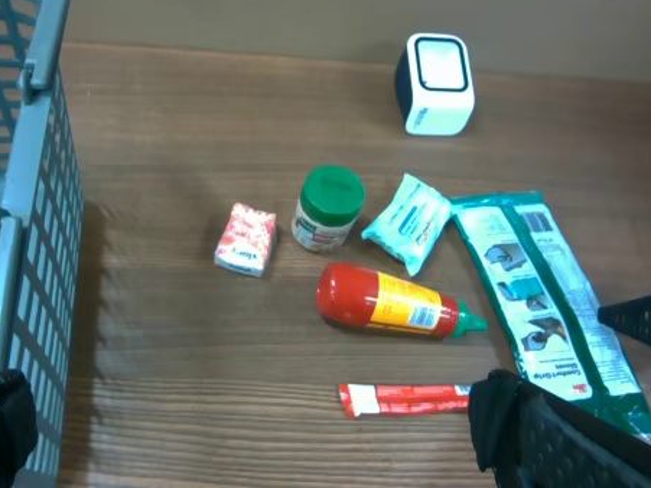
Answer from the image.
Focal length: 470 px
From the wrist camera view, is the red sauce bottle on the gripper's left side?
No
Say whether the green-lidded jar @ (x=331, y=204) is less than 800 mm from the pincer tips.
Yes
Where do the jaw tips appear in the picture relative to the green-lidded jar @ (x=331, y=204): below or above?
Below
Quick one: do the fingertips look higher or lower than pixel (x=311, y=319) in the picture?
Lower
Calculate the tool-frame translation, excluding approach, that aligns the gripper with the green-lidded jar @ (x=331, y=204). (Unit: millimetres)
74 mm to the right and 118 mm down
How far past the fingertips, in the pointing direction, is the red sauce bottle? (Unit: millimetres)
309 mm
